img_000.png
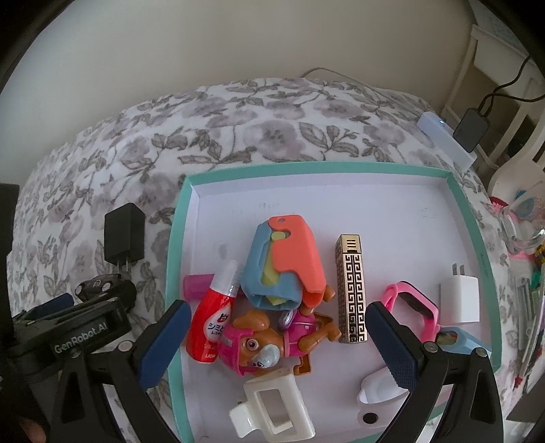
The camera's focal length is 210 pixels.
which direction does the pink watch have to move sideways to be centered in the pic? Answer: left
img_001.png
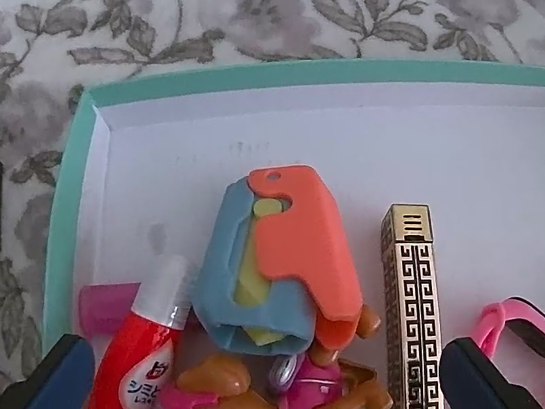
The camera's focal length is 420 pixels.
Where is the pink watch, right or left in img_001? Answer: right
